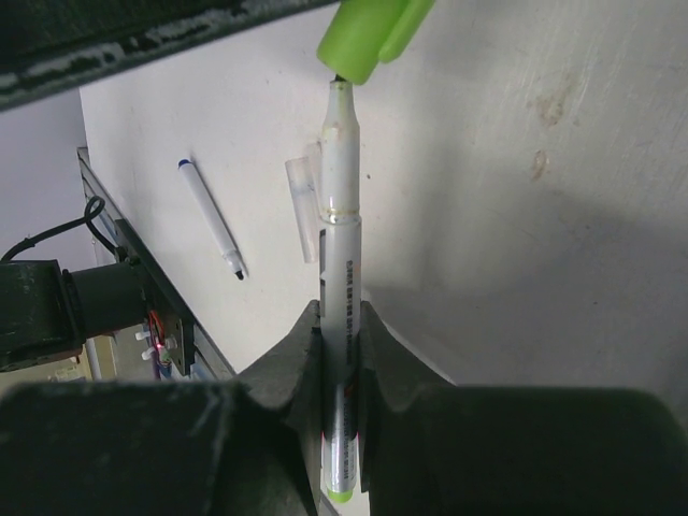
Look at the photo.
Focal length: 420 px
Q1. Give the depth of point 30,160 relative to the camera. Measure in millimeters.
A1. Looks like 555 mm.

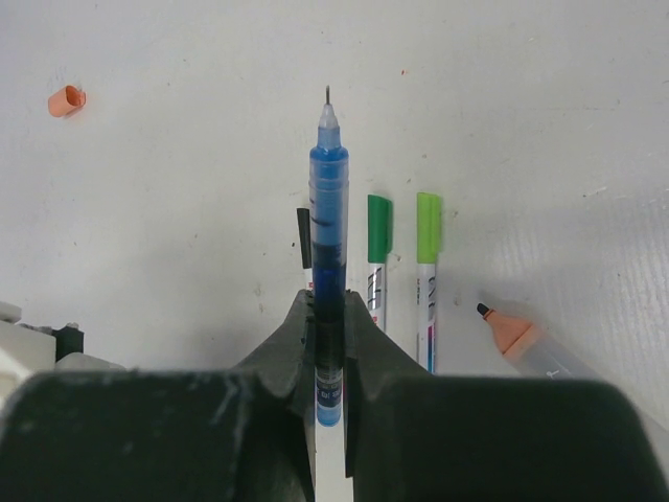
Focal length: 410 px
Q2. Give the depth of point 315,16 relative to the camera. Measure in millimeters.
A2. Looks like 286 mm.

